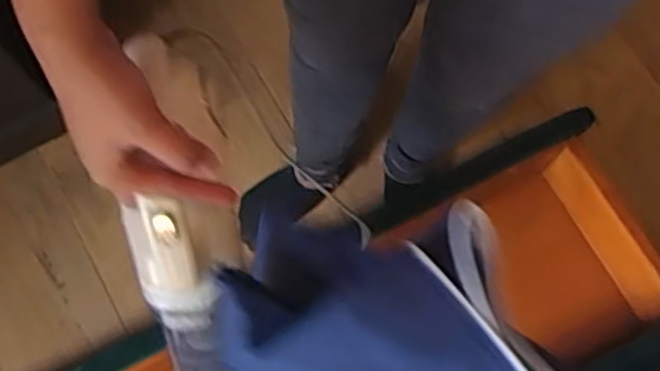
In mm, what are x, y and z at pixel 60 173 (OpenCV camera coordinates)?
(-443, -18, 1148)

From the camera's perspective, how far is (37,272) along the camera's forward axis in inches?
43.00

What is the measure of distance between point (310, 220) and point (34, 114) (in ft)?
1.651

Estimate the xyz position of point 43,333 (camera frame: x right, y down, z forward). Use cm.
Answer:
(-43.6, 22.6, 105.3)

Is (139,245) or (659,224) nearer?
(139,245)

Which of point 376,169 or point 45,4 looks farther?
point 376,169

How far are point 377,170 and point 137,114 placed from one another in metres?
0.798

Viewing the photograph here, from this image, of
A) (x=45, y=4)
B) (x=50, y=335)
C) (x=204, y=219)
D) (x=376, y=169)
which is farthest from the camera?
(x=376, y=169)

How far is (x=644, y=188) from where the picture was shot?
1.093 meters

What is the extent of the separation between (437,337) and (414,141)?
28.32 inches

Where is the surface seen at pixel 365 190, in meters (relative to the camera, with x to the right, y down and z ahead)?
(0.059, 0.010, 1.187)

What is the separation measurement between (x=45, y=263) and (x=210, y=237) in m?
0.663

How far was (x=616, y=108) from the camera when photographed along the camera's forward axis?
1147mm

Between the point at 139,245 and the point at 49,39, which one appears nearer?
the point at 49,39

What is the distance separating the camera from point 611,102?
3.785 feet

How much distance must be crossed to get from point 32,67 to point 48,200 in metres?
0.215

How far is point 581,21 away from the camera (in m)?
0.582

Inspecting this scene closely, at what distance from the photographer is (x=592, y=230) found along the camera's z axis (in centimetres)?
103.4

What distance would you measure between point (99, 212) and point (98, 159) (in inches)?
29.50

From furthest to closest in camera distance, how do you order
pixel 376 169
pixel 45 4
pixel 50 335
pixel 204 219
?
1. pixel 376 169
2. pixel 50 335
3. pixel 204 219
4. pixel 45 4

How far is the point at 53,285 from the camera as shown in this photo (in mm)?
1087

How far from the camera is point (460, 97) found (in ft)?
2.510

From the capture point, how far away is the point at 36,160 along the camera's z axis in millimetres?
1149
